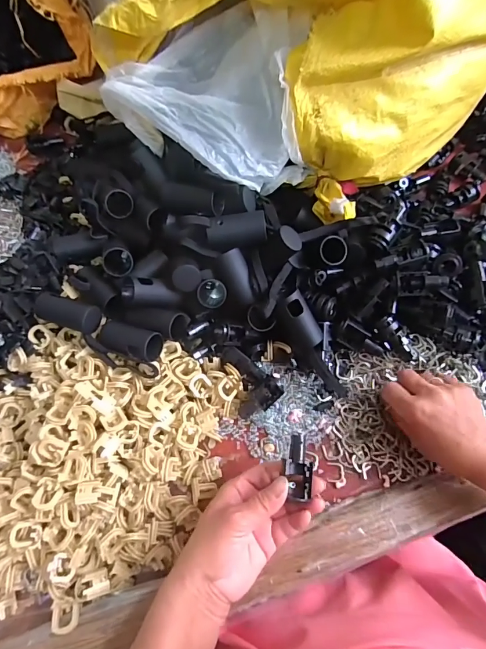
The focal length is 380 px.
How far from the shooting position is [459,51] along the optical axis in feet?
1.191

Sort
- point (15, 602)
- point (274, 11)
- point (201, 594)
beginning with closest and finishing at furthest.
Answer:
point (201, 594) → point (15, 602) → point (274, 11)

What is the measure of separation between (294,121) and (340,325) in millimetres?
213

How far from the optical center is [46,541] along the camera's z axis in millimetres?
336

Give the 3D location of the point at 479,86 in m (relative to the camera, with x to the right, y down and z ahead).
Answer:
(0.249, -0.249, 0.396)

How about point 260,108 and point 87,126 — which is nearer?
point 260,108

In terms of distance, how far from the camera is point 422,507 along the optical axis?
0.357 meters

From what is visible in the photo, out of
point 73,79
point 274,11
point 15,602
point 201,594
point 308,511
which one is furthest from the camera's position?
point 73,79

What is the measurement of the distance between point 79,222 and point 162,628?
0.449m

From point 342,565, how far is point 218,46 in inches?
21.29

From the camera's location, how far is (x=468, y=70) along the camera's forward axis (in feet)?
1.233

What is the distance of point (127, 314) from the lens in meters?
0.409

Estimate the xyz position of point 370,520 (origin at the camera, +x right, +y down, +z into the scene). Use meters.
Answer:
(0.120, 0.184, 0.353)

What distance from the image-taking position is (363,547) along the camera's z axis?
1.126 feet

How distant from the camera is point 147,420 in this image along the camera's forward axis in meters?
0.374

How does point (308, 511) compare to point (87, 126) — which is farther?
point (87, 126)

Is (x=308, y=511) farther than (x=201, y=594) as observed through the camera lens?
Yes

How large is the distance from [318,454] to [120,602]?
0.741 ft

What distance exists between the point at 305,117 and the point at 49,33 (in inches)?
18.57

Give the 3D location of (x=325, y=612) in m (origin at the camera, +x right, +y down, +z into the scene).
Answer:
(0.073, 0.256, 0.335)

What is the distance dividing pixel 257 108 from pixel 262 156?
0.047 meters

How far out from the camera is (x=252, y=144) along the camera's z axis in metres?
0.400

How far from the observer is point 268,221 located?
40.8 centimetres
